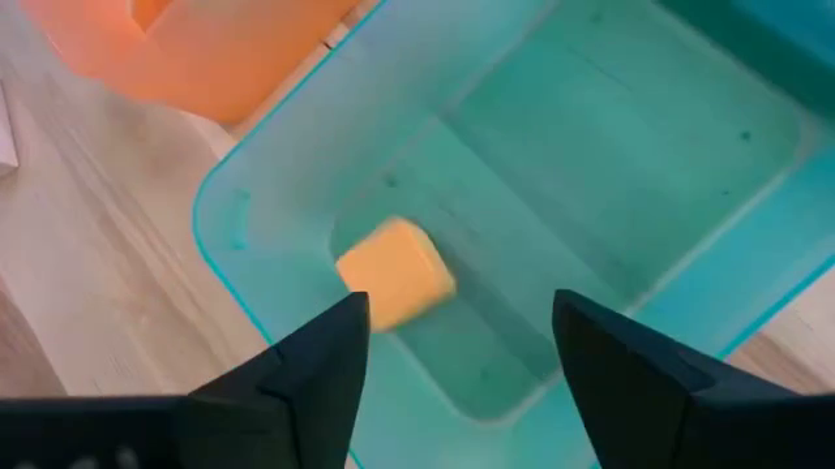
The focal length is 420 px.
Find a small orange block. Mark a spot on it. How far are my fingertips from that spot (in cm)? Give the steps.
Where the fingertips would meet: pixel (467, 307), depth ≈ 10.9 cm
Small orange block: pixel (393, 267), depth ≈ 14.9 cm
Ahead = object depth - fingertip depth = 14.9 - 10.9 = 4.0 cm
Right of the fingertips ≈ -2.2 cm
Down from the fingertips ≈ -0.7 cm
Total distance = sqrt(ahead^2 + right^2 + down^2) = sqrt(4.0^2 + (-2.2)^2 + (-0.7)^2) = 4.6 cm
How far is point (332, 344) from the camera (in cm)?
7.6
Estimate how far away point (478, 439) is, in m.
0.167
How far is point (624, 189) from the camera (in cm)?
16.7
